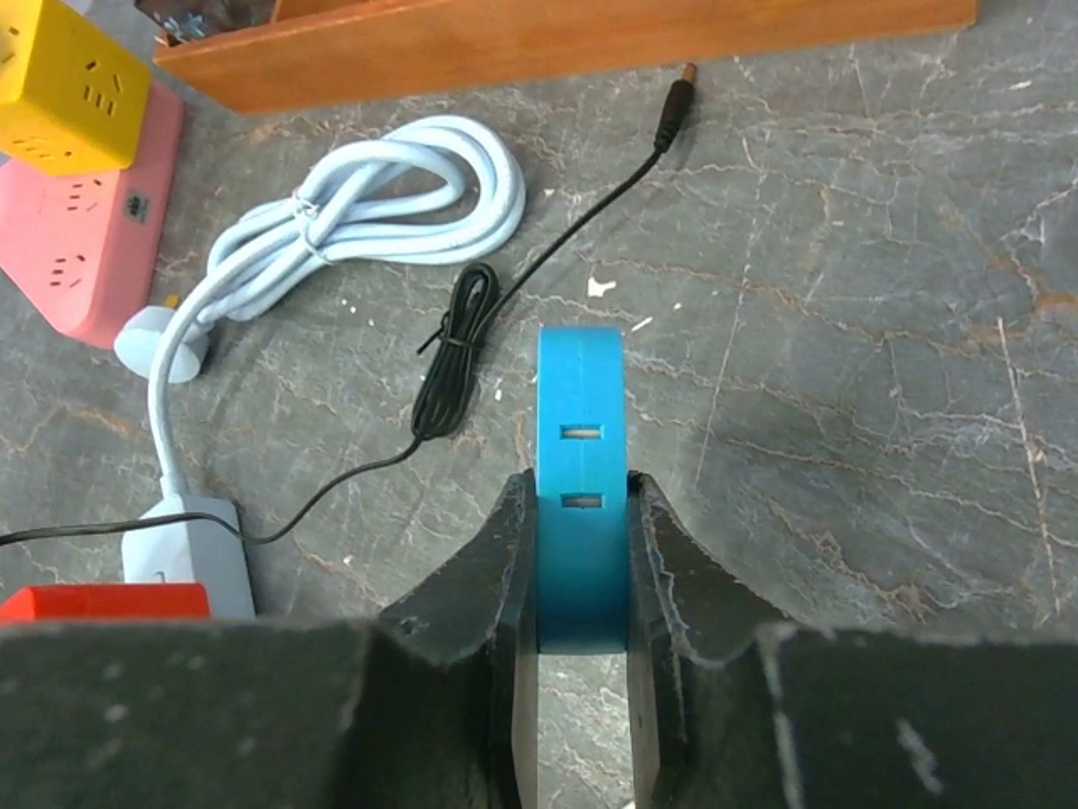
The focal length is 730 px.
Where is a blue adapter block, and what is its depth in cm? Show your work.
Position in the image: (581, 462)
Endpoints: (581, 327), (581, 653)
Size in pixels = 653 - 327 = 326 px
Real size: about 6.0 cm
Distance from the camera = focal length * real size / size in pixels = 730 * 6.0 / 326 = 13.4 cm
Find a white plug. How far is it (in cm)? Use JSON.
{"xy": [186, 551], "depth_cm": 28.5}
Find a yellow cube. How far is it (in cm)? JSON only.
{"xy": [51, 101], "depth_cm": 32.3}
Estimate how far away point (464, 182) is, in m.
0.27
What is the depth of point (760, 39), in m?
0.23
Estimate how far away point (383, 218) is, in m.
0.29
